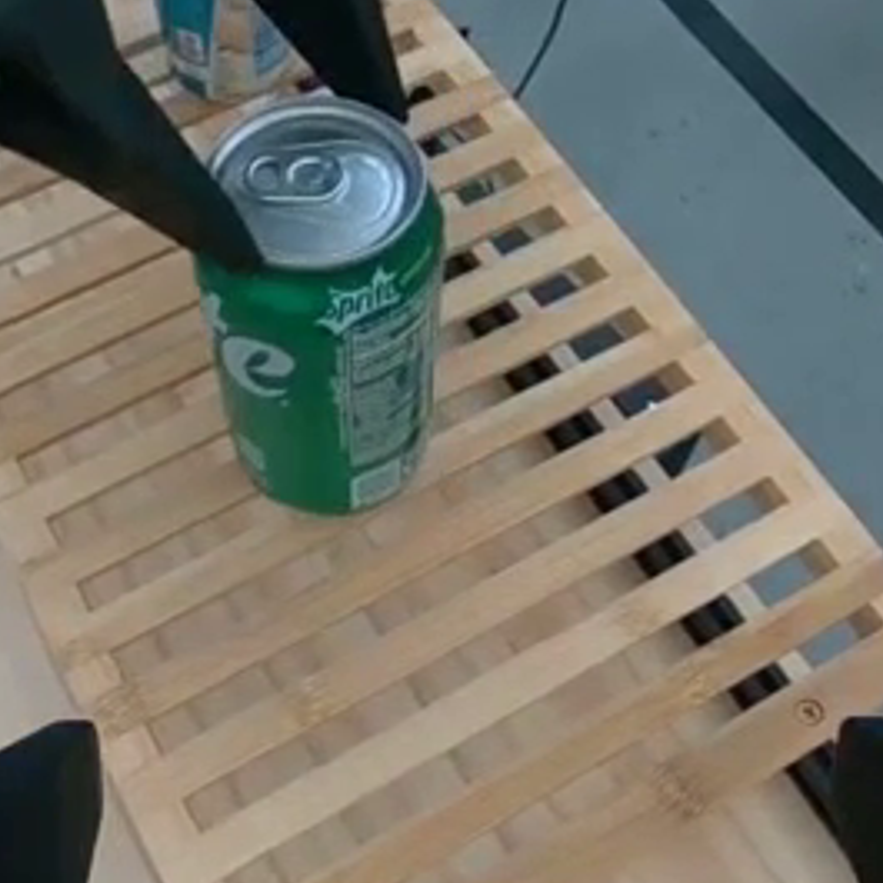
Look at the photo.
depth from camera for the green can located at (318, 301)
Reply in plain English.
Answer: 26.3 cm or so.
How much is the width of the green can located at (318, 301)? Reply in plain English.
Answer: Probably around 6.2 cm.
